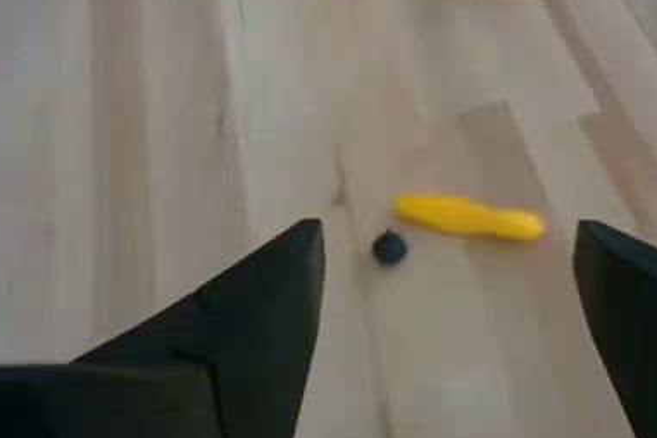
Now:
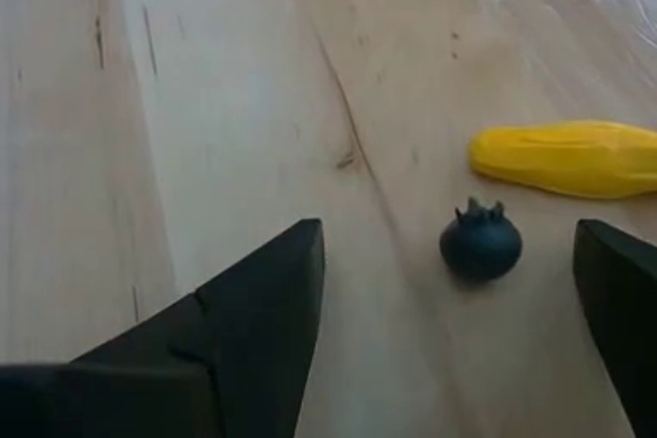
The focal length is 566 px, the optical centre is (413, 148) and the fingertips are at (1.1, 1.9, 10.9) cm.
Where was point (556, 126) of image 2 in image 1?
[437, 196]
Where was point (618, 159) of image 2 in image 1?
[462, 217]
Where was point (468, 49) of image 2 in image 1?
[410, 146]
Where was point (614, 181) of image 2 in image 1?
[459, 227]
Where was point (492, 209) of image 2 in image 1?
[398, 234]
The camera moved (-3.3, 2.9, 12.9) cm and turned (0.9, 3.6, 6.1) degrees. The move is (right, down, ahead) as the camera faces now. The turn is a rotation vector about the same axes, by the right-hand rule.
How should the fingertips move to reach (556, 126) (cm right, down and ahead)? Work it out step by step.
Same point in image 1: (437, 196)
Lens distortion: small
With the camera's turn undone = (437, 196) rotated by (-0.9, -3.6, -6.1) degrees = (407, 204)
Parallax in x = 407 − 556 = -149 px
Pixels from centre = 407 − 413 = -6 px
Depth = (focal length × move right − pixels from centre × move ahead) / parallax = (566 × (-3.3) − (-6) × 12.9) / (-149) = (-1867.8 − (-77.4)) / (-149) = -1790.4 / (-149) = 12.0 cm
Right of the camera = (x − centre x) × depth / focal length = (556 − 413) × 12.0 / 566 = 3.0 cm
Down from the camera = (y − centre y) × depth / focal length = (126 − 148) × 12.0 / 566 = -0.5 cm
Offset = (right, down, depth) − fingertips = (3.0, -0.5, 12.0) − (1.1, 1.9, 10.9) = (1.9, -2.4, 1.1) cm
Would closing now pinch that exact spot? no
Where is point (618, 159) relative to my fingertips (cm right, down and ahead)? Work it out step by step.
Same point in image 1: (462, 217)
Lens distortion: small
With the camera's turn undone = (462, 217) rotated by (-0.9, -3.6, -6.1) degrees = (434, 222)
Parallax in x = 434 − 618 = -184 px
Pixels from centre = 434 − 413 = 21 px
Depth = (focal length × move right − pixels from centre × move ahead) / parallax = (566 × (-3.3) − 21 × 12.9) / (-184) = (-1867.8 − 270.9) / (-184) = -2138.7 / (-184) = 11.6 cm
Right of the camera = (x − centre x) × depth / focal length = (618 − 413) × 11.6 / 566 = 4.2 cm
Down from the camera = (y − centre y) × depth / focal length = (159 − 148) × 11.6 / 566 = 0.2 cm
Offset = (right, down, depth) − fingertips = (4.2, 0.2, 11.6) − (1.1, 1.9, 10.9) = (3.1, -1.7, 0.7) cm
Would closing now pinch that exact spot? maybe
